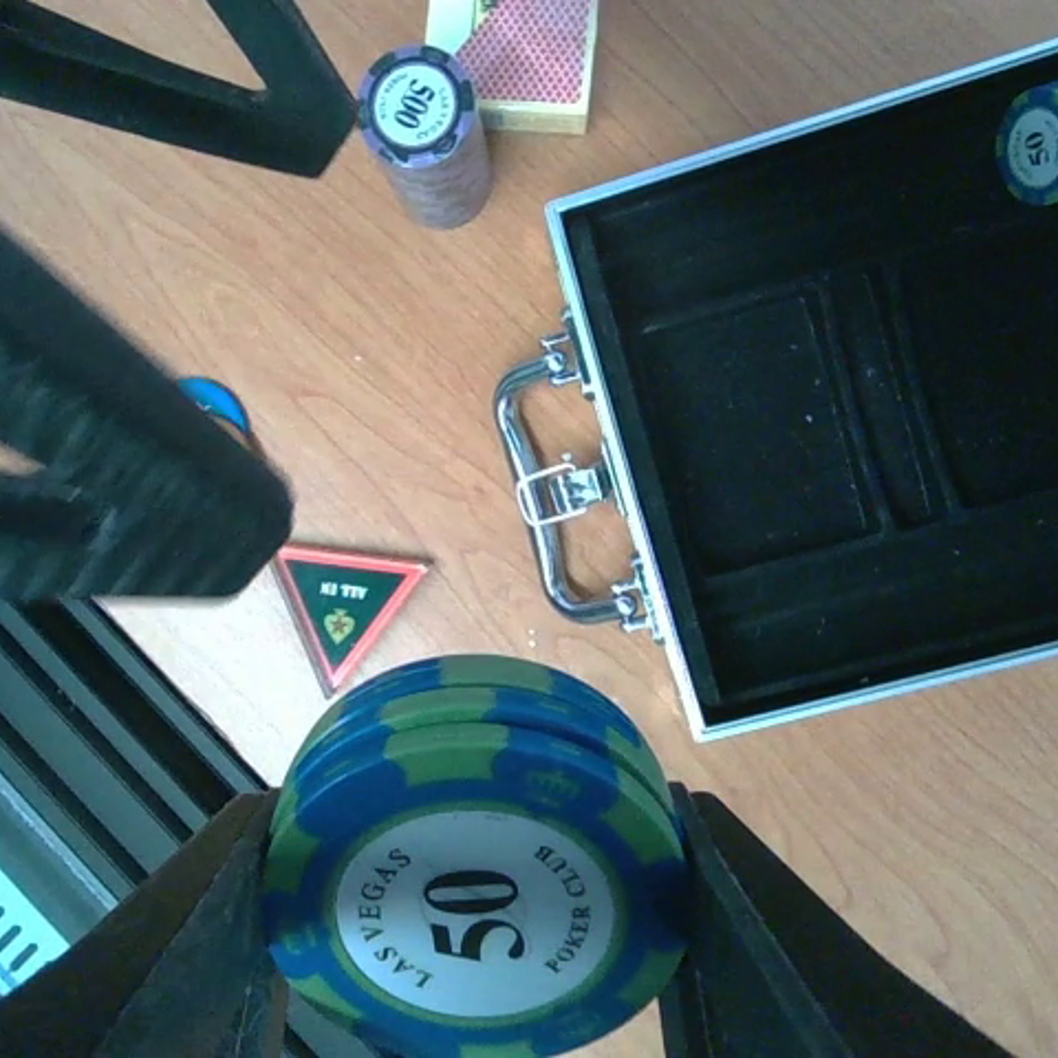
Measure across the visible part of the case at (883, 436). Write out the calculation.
Real span ≈ 20.5 cm
Edge pixels: (805, 121), (944, 679)
Apparent span = √((944 - 805)² + (679 - 121)²) = 575 px
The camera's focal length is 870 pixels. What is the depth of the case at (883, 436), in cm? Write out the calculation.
Distance = focal length · real span / apparent span = 870 · 20.5 / 575 = 31.0 cm
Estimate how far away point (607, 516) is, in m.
0.35
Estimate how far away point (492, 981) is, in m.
0.08
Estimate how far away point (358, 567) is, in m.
0.36
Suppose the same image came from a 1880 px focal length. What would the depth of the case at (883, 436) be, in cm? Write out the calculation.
Distance = focal length · real span / apparent span = 1880 · 20.5 / 575 = 67.0 cm
